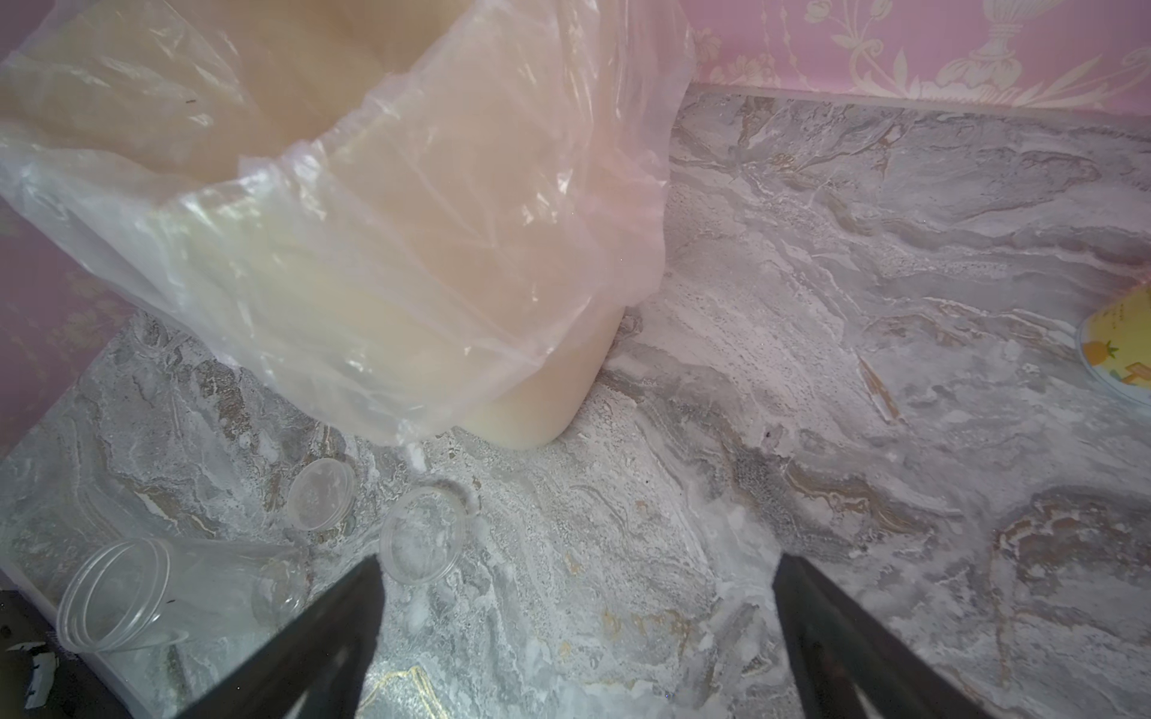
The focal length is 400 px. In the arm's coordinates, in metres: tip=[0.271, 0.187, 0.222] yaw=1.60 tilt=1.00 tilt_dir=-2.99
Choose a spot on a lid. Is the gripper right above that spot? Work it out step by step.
Lid: pixel (421, 535)
Going straight down, the gripper lands at: (635, 595)
Gap right in the image ≈ -0.165 m
Gap up in the image ≈ 0.038 m
Image right, in the arm's axes = (cos(yaw), sin(yaw)) = (cos(1.60), sin(1.60)) = (-0.029, 1.000)
Image up, in the arm's axes = (-sin(yaw), cos(yaw)) = (-1.000, -0.029)
Move = gap right · image right + gap up · image up = -0.165 · (-0.029, 1.000) + 0.038 · (-1.000, -0.029) = (-0.033, -0.166) m
New position = tip + move = (0.271, 0.187) + (-0.033, -0.166) = (0.238, 0.021) m
Length of the move = √((-0.033)² + (-0.166)²) = 0.169 m
Lined up (within 0.02 m)? 0.169 ≥ 0.02, so no
